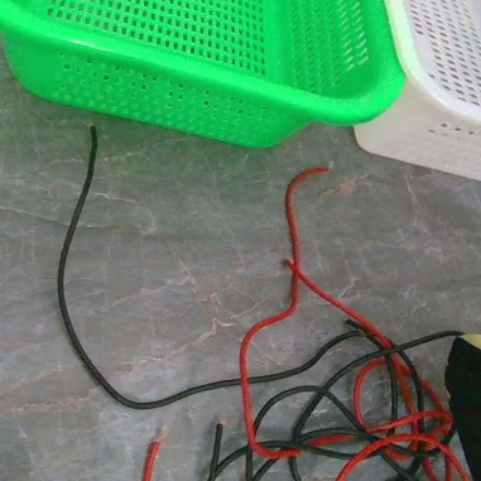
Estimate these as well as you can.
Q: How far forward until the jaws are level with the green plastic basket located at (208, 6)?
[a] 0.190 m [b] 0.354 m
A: [b] 0.354 m
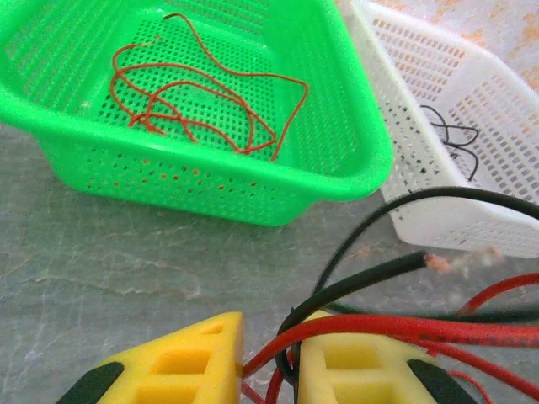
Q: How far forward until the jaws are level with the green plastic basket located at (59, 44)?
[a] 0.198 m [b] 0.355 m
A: [a] 0.198 m
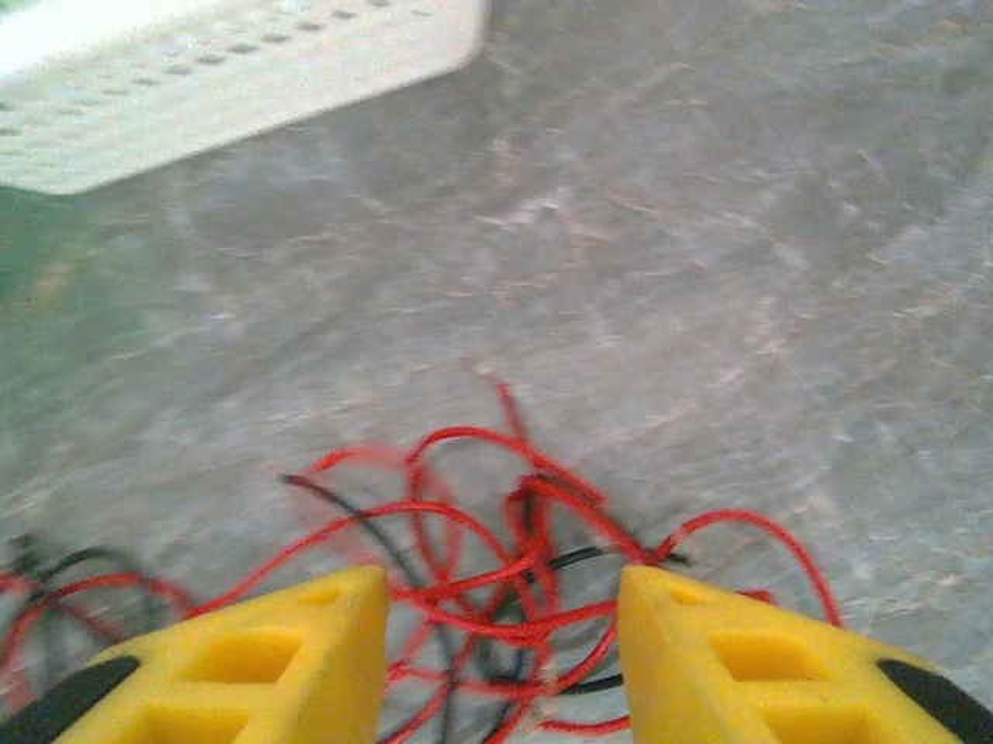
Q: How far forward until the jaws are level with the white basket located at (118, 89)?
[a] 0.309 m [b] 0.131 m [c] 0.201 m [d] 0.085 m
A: [b] 0.131 m
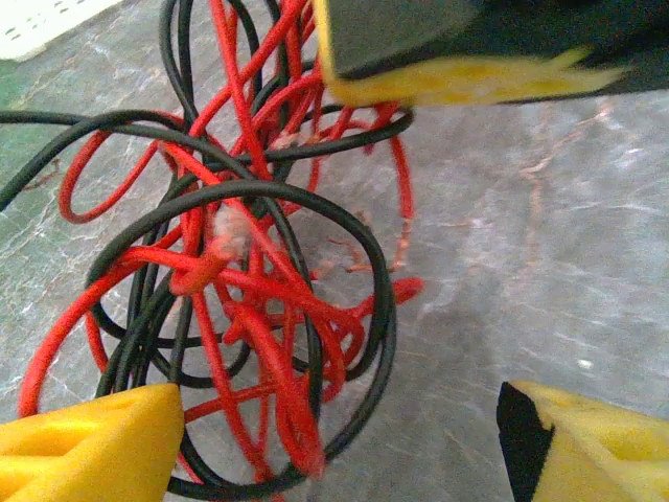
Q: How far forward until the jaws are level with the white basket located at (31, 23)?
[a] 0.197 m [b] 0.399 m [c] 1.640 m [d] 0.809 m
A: [a] 0.197 m
